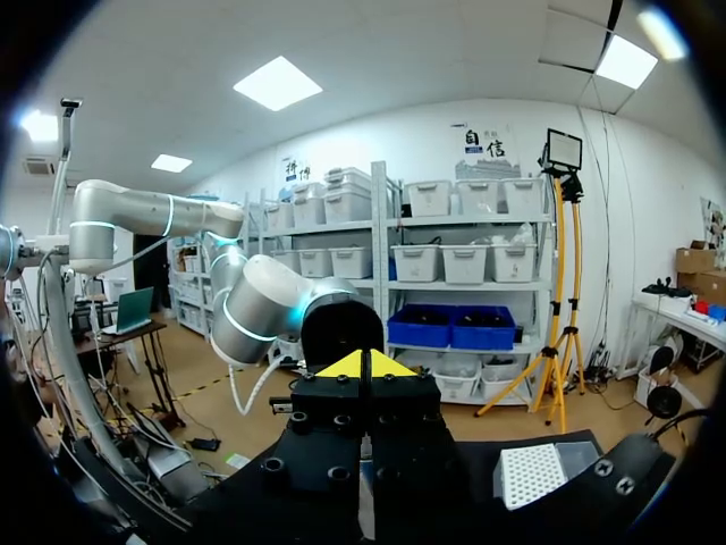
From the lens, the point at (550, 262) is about 1.47 metres away.
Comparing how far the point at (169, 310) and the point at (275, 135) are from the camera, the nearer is the point at (275, 135).
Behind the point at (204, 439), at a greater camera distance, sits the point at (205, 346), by 1.56 metres.
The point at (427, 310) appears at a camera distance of 1.93 metres.
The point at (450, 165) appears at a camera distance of 1.89 metres.
